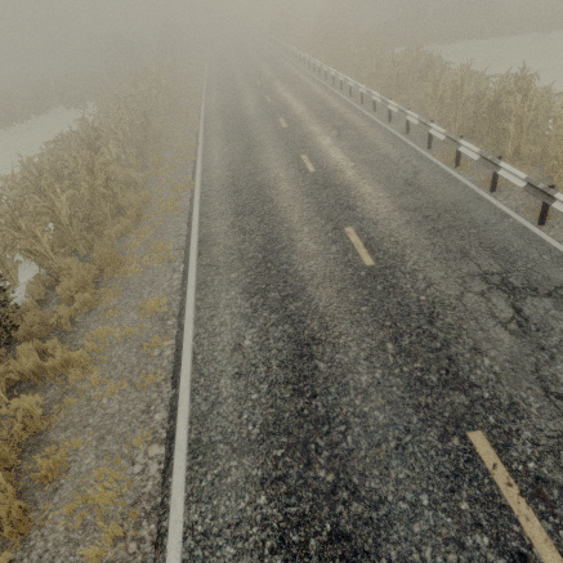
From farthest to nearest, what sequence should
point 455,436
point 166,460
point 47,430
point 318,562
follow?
1. point 47,430
2. point 166,460
3. point 455,436
4. point 318,562

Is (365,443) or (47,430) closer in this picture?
(365,443)

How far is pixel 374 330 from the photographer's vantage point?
6.50 metres

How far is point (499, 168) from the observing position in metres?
9.88

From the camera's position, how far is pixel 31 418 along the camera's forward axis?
6443 mm

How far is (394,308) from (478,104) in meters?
10.5

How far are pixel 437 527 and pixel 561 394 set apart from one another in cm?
249

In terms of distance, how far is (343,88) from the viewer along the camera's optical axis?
971 inches

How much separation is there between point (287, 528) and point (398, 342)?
3192 millimetres

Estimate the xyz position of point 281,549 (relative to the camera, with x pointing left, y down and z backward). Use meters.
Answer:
(0.00, 2.77, -3.94)

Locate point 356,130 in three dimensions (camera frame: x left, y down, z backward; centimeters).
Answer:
(-289, -559, -1636)

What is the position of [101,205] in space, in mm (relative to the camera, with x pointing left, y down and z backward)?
(5045, -2046, -12213)

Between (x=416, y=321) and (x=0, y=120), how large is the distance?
1338 inches

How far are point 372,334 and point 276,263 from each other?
3.09 metres

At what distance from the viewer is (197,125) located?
2170 centimetres

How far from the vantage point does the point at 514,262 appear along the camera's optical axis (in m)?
7.59

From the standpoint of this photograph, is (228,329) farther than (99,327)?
No

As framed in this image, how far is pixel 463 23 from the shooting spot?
34.5m

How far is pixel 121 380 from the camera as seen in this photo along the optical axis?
6722 millimetres

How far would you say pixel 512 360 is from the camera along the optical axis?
554cm

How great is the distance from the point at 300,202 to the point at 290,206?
1.03 feet

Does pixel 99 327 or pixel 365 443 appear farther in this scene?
pixel 99 327

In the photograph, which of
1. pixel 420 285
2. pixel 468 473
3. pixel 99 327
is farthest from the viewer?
pixel 99 327
